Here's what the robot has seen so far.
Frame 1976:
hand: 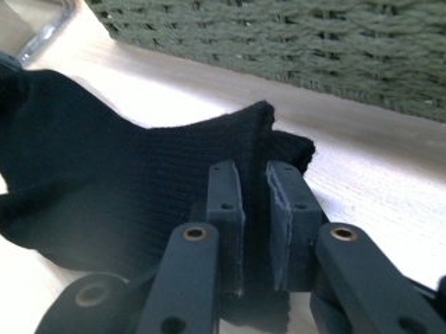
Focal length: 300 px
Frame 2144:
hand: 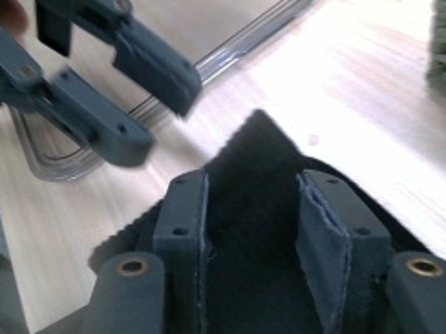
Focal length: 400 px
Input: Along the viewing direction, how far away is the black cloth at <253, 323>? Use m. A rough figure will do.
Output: It's about 0.11 m away.
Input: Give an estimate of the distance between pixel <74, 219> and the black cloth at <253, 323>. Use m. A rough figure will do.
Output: Estimated: 0.12 m.
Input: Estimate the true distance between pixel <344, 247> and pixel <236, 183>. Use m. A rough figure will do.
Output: They're about 0.09 m apart.
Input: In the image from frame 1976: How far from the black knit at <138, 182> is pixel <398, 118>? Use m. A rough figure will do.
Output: Approximately 0.13 m.
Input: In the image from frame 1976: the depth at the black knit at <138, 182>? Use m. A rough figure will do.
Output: Roughly 0.16 m from the viewpoint.
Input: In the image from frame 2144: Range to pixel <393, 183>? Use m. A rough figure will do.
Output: Depth: 0.15 m.
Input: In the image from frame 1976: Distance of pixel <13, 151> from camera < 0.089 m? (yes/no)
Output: no
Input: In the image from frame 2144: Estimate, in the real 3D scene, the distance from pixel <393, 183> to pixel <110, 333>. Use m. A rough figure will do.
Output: About 0.13 m apart.
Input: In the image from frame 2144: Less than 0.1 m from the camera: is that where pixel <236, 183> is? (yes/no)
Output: no
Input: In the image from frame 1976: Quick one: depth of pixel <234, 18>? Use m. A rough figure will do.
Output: The depth is 0.15 m.
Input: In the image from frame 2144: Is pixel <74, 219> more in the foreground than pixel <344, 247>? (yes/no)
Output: no
